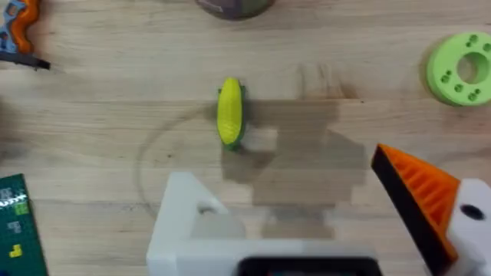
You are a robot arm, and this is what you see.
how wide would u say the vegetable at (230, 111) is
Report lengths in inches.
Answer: 1.3 in
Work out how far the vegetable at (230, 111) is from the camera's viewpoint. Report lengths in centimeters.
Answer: 35.0 cm
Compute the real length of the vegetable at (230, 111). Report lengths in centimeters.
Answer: 9.5 cm
